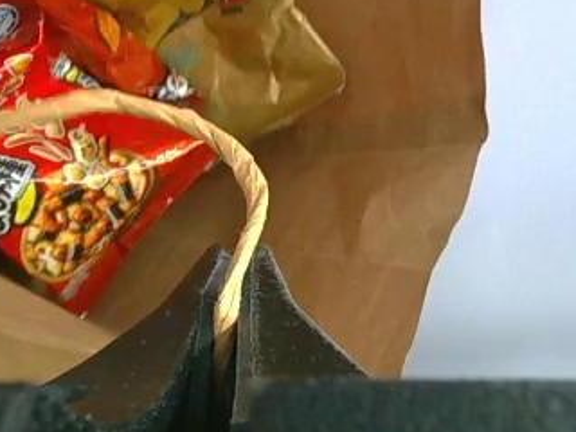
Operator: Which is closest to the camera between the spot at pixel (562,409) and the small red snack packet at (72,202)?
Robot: For the spot at pixel (562,409) versus the small red snack packet at (72,202), closer to the camera is the spot at pixel (562,409).
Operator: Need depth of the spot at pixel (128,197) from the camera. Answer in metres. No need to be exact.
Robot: From the lens, the spot at pixel (128,197) is about 0.31 metres away.
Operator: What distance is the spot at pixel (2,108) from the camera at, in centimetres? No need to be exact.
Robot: Along the camera's viewing axis, the spot at pixel (2,108) is 28 centimetres out.
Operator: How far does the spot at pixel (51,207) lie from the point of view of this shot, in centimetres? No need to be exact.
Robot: The camera sees the spot at pixel (51,207) at a depth of 29 centimetres.
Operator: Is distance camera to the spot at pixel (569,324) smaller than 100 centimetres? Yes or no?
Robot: yes
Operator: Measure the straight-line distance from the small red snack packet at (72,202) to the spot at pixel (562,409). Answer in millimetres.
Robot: In the real scene, the small red snack packet at (72,202) and the spot at pixel (562,409) are separated by 283 millimetres, point to point.
